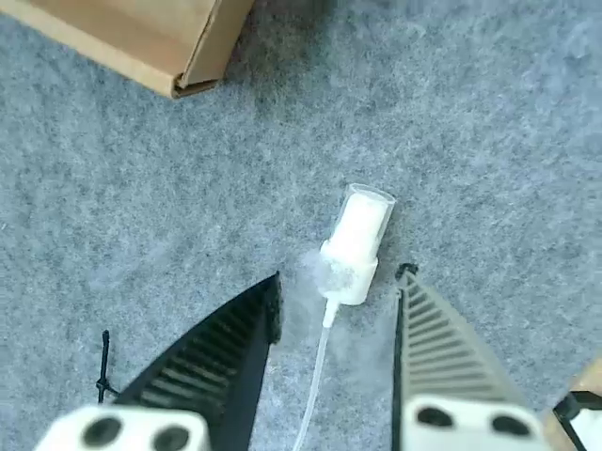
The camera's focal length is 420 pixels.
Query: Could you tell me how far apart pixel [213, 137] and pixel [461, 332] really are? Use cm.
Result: It's about 10.8 centimetres.
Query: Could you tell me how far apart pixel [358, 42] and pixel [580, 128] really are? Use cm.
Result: It's about 8.0 centimetres.
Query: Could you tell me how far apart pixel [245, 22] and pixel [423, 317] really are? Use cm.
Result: It's about 10.9 centimetres.
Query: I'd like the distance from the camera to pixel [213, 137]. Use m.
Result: 0.158 metres or so.
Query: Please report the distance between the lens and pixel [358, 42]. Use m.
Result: Depth: 0.140 metres.
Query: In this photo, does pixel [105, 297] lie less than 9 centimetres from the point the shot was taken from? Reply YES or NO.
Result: NO
